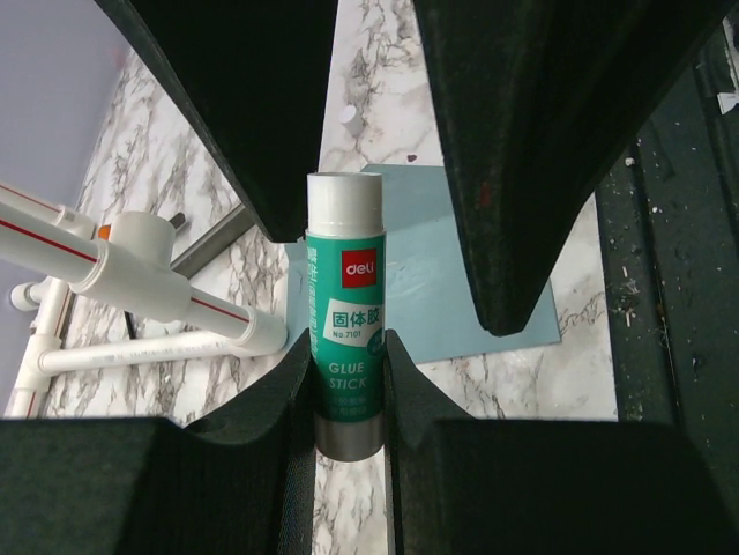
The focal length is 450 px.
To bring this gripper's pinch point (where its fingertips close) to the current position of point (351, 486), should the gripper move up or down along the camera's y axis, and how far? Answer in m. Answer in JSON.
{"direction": "down", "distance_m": 0.125}

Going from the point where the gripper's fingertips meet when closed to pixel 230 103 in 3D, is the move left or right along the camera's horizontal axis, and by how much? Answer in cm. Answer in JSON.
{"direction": "left", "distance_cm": 2.8}

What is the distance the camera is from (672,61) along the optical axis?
0.228ft

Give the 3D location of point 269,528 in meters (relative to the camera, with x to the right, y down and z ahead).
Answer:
(-0.014, 0.033, 0.061)

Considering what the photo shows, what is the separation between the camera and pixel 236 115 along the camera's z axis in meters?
0.11

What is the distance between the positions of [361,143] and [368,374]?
1.157 feet

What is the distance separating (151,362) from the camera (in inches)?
18.59

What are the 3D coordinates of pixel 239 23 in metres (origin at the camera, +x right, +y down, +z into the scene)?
(-0.031, -0.061, 0.105)

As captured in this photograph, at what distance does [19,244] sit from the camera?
0.709 feet

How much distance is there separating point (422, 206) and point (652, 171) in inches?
6.43

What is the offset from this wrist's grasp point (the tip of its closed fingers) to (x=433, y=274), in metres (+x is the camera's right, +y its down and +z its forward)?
(0.052, -0.025, 0.195)

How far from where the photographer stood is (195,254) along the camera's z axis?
18.31 inches

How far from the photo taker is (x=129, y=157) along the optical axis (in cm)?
65.3

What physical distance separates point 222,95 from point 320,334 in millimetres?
62

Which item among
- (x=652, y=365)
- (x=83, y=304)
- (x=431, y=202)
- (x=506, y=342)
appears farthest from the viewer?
(x=83, y=304)

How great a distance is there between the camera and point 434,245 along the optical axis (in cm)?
35.2

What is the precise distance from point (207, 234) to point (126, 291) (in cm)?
20.5

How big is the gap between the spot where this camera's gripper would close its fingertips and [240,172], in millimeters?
64

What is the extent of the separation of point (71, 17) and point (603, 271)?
885 millimetres

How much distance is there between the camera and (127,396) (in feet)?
1.55

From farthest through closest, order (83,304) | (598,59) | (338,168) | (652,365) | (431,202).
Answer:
(83,304) → (338,168) → (431,202) → (652,365) → (598,59)

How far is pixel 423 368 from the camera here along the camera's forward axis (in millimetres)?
324

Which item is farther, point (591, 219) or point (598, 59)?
point (591, 219)

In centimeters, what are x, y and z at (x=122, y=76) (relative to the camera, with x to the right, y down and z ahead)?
(-42.9, -35.3, 76.7)

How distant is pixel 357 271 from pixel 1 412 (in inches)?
27.51

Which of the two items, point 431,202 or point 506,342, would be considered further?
point 431,202

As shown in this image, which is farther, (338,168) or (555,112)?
(338,168)
